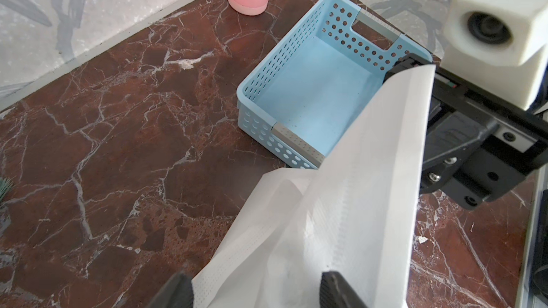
How far to the side of the end effector does the basket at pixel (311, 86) lie? A rough figure will do.
10cm to the right.

How far forward of the tool tip is the basket, along the tool axis? A rough figure will do.
38cm.

